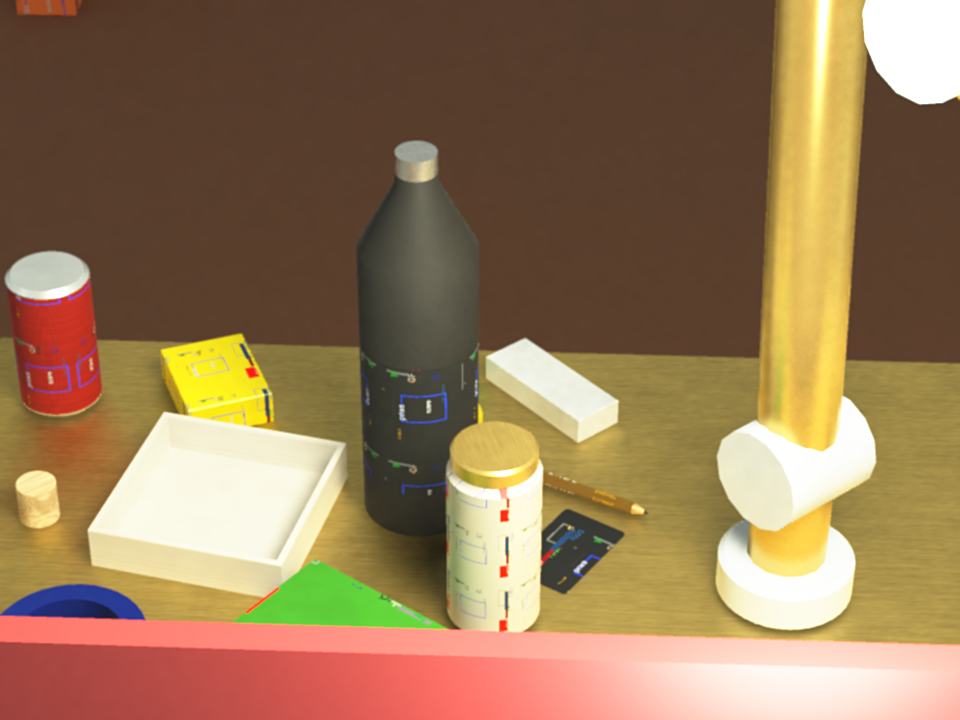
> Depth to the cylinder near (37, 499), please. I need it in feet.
5.8 ft
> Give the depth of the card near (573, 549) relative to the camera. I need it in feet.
5.8 ft
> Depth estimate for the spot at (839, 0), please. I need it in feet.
4.7 ft
